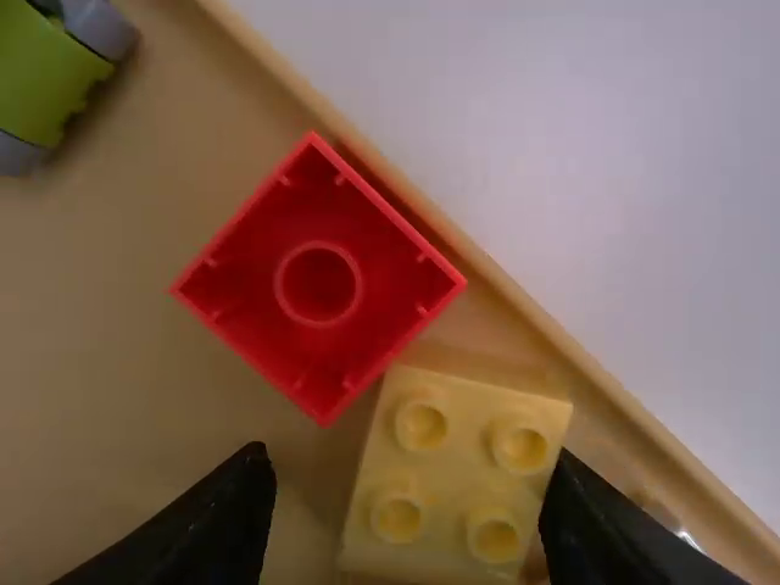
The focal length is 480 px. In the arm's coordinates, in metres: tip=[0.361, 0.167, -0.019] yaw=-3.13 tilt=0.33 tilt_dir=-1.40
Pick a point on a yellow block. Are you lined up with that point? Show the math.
Yellow block: at (458, 475)
Spot straight below the gripper: (402, 469)
Error right in the picture: about 0.010 m
Error up in the picture: about 0.008 m
Picture right, in the arm's axes = (cos(yaw), sin(yaw)) = (cos(-3.13), sin(-3.13)) = (-1.000, -0.012)
Picture up, in the arm's axes = (-sin(yaw), cos(yaw)) = (0.012, -1.000)
Move = error right * picture right + error up * picture up = 0.010 * (-1.000, -0.012) + 0.008 * (0.012, -1.000) = (-0.010, -0.008) m
Target = tip + move = (0.361, 0.167) + (-0.010, -0.008) = (0.351, 0.159) m
Distance to move = sqrt((-0.010)^2 + (-0.008)^2) = 0.013 m
Lined up (within 0.02 m)? 0.013 < 0.02, so yes
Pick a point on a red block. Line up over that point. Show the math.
Red block: at (318, 283)
Spot straight below the gripper: (402, 469)
Error right in the picture: about -0.013 m
Error up in the picture: about 0.039 m
Picture right, in the arm's axes = (cos(yaw), sin(yaw)) = (cos(-3.13), sin(-3.13)) = (-1.000, -0.012)
Picture up, in the arm's axes = (-sin(yaw), cos(yaw)) = (0.012, -1.000)
Move = error right * picture right + error up * picture up = -0.013 * (-1.000, -0.012) + 0.039 * (0.012, -1.000) = (0.013, -0.039) m
Target = tip + move = (0.361, 0.167) + (0.013, -0.039) = (0.374, 0.128) m
Distance to move = sqrt(0.013^2 + (-0.039)^2) = 0.041 m
Lined up before moving (within 0.02 m)? 0.041 >= 0.02, so no
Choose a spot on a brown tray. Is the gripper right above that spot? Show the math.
Brown tray: at (146, 366)
Spot straight below the gripper: (402, 469)
Error right in the picture: about -0.052 m
Error up in the picture: about 0.021 m
Picture right, in the arm's axes = (cos(yaw), sin(yaw)) = (cos(-3.13), sin(-3.13)) = (-1.000, -0.012)
Picture up, in the arm's axes = (-sin(yaw), cos(yaw)) = (0.012, -1.000)
Move = error right * picture right + error up * picture up = -0.052 * (-1.000, -0.012) + 0.021 * (0.012, -1.000) = (0.052, -0.020) m
Target = tip + move = (0.361, 0.167) + (0.052, -0.020) = (0.413, 0.147) m
Distance to move = sqrt(0.052^2 + (-0.020)^2) = 0.056 m
Lined up (within 0.02 m)? 0.056 >= 0.02, so no
